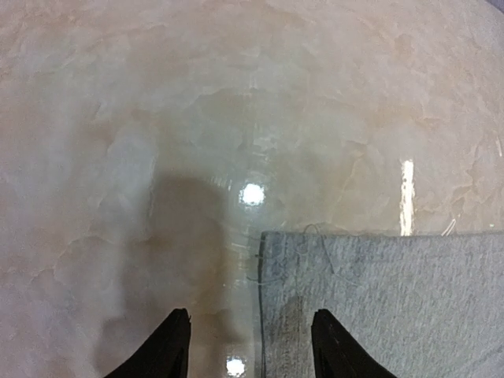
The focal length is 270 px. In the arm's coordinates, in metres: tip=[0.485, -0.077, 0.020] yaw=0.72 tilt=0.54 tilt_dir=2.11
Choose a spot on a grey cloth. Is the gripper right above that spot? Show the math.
Grey cloth: at (419, 299)
Where the gripper would land: (246, 306)
Gap right in the picture ≈ 0.098 m
Gap up in the picture ≈ -0.009 m (measured in the arm's xy plane; from this camera angle, the point appears above the landing spot)
Picture right, in the arm's axes = (cos(yaw), sin(yaw)) = (cos(0.72), sin(0.72)) = (0.752, 0.659)
Picture up, in the arm's axes = (-sin(yaw), cos(yaw)) = (-0.659, 0.752)
Move = gap right × picture right + gap up × picture up = 0.098 × (0.752, 0.659) + (-0.009) × (-0.659, 0.752) = (0.080, 0.058) m
Goal = tip + move = (0.485, -0.077) + (0.080, 0.058) = (0.565, -0.019) m
Length of the move = √(0.080² + 0.058²) = 0.099 m
Lined up (within 0.02 m)? 0.099 ≥ 0.02, so no
